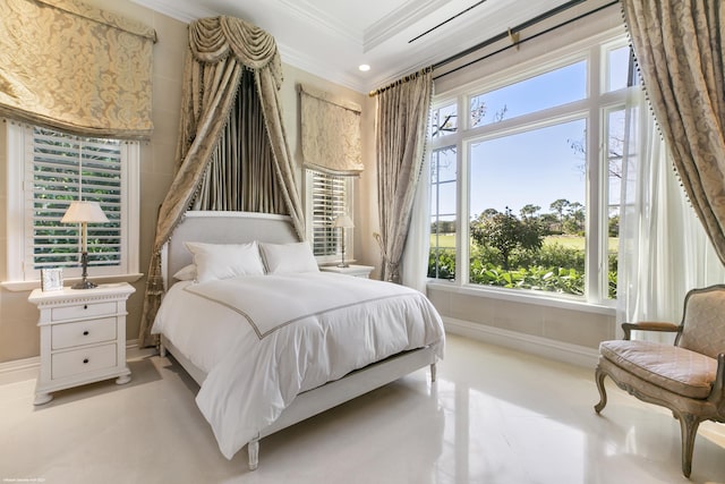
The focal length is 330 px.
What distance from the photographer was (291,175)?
3826 mm

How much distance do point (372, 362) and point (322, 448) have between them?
0.54 m

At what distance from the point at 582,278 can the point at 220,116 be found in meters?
3.82

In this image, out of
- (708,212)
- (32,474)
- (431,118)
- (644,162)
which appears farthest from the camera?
(431,118)

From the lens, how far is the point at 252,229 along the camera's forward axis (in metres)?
3.62

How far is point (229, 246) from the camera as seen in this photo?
3086mm

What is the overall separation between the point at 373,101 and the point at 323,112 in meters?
0.91

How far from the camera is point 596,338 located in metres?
2.89

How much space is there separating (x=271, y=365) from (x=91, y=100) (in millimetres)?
2722

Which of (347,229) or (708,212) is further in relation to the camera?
(347,229)

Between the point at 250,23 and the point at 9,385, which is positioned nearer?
the point at 9,385

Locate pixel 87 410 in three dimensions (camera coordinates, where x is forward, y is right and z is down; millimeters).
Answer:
(2143, -1772, 1089)

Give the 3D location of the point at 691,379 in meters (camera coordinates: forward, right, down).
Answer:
(1.63, 1.61, 0.67)

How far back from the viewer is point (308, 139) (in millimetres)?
4262

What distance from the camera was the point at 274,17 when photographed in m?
3.50

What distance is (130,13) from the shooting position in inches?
118

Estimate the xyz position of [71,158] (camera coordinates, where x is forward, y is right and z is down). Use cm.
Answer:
(273, -239, -69)

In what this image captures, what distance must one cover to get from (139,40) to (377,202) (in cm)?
303

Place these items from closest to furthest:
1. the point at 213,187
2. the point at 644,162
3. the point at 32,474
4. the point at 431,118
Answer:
the point at 32,474 < the point at 644,162 < the point at 213,187 < the point at 431,118

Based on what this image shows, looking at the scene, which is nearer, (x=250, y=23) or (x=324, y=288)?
(x=324, y=288)

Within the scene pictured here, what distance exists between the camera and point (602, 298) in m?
2.92

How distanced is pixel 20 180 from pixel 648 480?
14.4 feet

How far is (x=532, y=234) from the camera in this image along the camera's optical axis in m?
3.45
